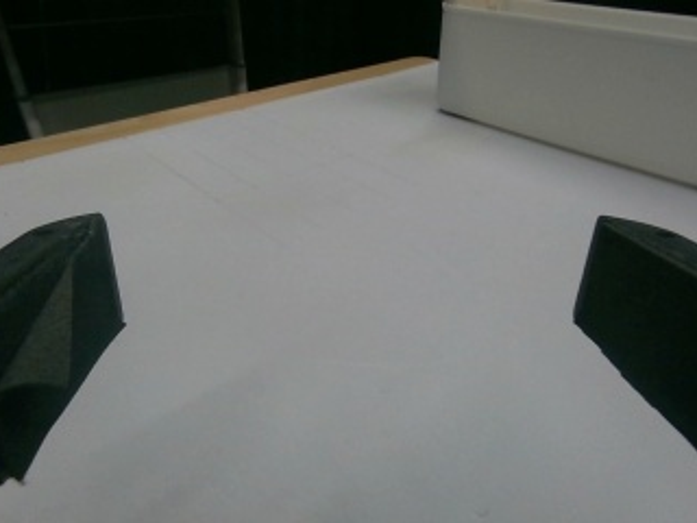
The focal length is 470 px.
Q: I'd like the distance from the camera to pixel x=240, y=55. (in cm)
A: 178.9 centimeters
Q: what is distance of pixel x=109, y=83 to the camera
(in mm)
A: 1598 millimeters
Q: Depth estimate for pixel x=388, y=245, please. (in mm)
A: 279 millimeters
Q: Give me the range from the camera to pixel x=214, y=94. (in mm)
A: 1865 millimeters
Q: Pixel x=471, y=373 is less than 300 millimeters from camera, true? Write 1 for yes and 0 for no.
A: 1
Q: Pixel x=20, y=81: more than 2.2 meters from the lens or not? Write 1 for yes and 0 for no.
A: 0
